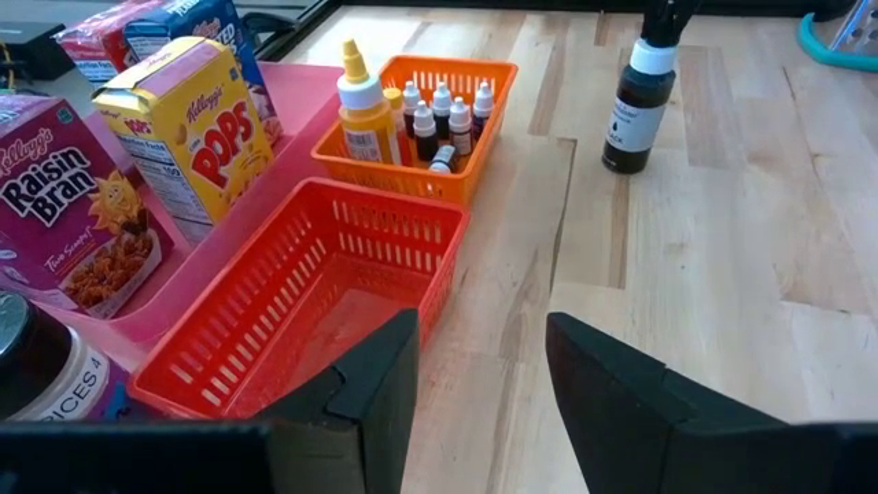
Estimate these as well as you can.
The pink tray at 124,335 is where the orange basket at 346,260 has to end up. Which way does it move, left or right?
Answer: left
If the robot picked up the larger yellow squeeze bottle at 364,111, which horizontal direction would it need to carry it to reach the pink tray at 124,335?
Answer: left
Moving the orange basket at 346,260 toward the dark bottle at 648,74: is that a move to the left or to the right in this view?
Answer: right
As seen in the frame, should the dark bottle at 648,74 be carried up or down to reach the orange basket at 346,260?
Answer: down
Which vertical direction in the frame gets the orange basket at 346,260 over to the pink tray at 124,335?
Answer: down
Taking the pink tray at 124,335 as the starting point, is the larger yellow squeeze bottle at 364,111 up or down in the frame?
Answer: up
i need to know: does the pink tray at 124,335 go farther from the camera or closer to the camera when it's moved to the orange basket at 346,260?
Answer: farther
